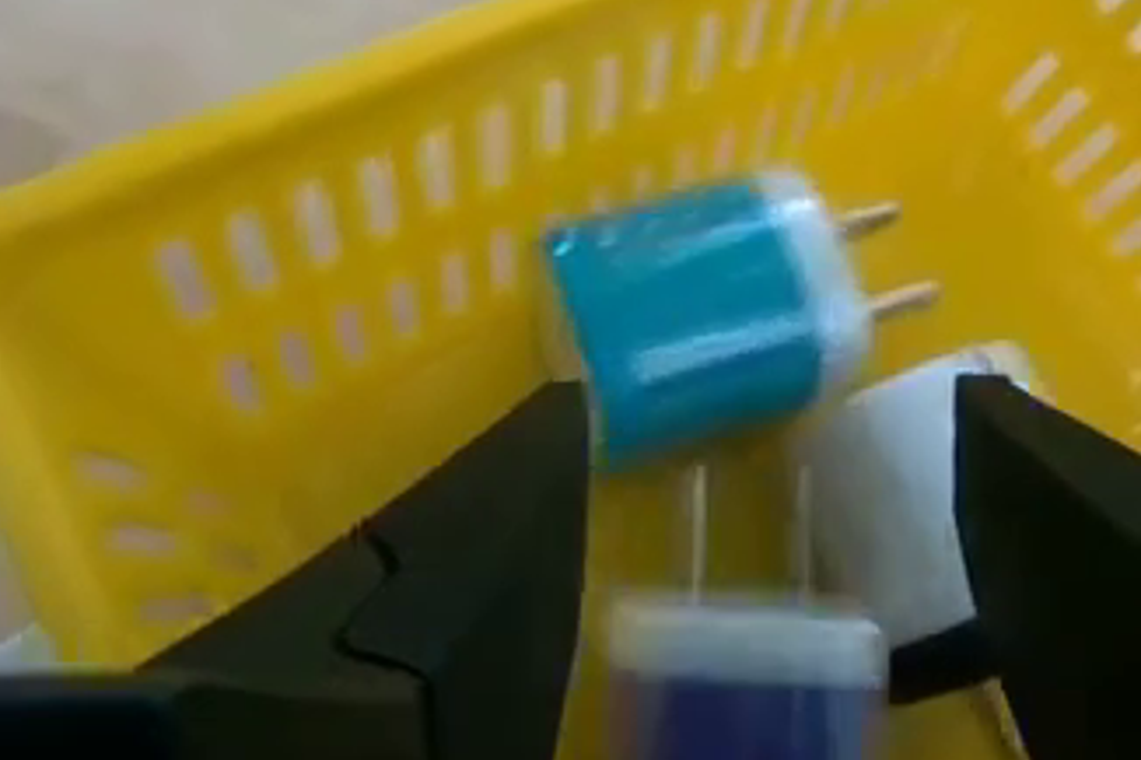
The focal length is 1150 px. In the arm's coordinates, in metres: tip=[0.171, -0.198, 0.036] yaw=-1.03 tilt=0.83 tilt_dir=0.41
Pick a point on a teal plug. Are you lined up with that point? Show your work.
Teal plug: pixel (694, 330)
Spot straight below the gripper: (712, 548)
Offset right in the image ~ -0.008 m
Offset up in the image ~ 0.019 m
Image right, in the arm's axes = (cos(yaw), sin(yaw)) = (cos(-1.03), sin(-1.03)) = (0.515, -0.857)
Image up, in the arm's axes = (-sin(yaw), cos(yaw)) = (0.857, 0.515)
Move = offset right * image right + offset up * image up = -0.008 * (0.515, -0.857) + 0.019 * (0.857, 0.515) = (0.012, 0.017) m
New position = tip + move = (0.171, -0.198) + (0.012, 0.017) = (0.183, -0.181) m
Length of the move = sqrt(0.012**2 + 0.017**2) = 0.021 m
Lined up (within 0.02 m)? 0.021 >= 0.02, so no
